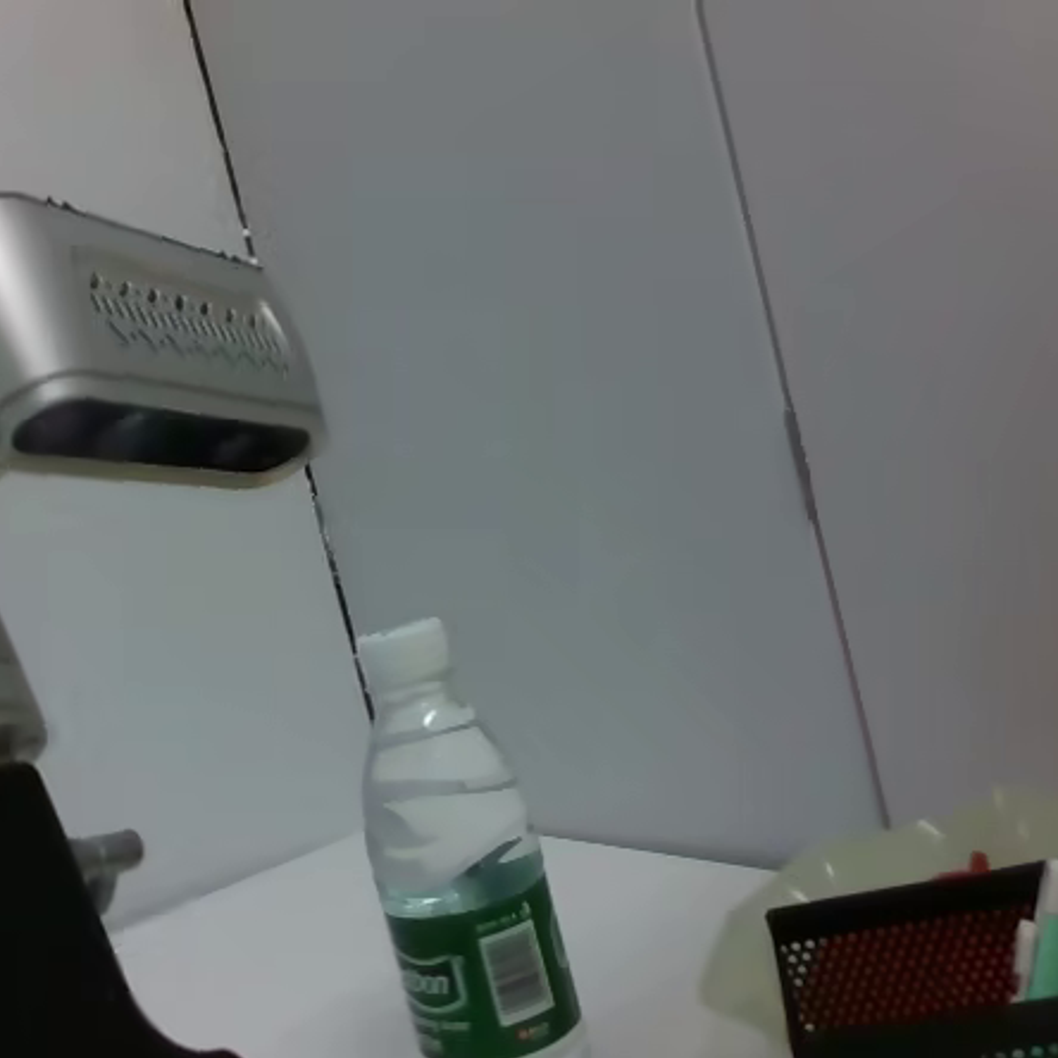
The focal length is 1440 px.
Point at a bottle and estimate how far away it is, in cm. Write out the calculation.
Position in the image: (470, 951)
Endpoints: (382, 905), (543, 862)
Size in pixels = sqrt((543 - 382)^2 + (905 - 862)^2) = 167 px
Real size ≈ 5.8 cm
Distance from the camera = focal length * real size / size in pixels = 1440 * 5.8 / 167 = 50.0 cm
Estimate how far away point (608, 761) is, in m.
0.782
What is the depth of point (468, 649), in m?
0.864
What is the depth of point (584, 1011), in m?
0.587
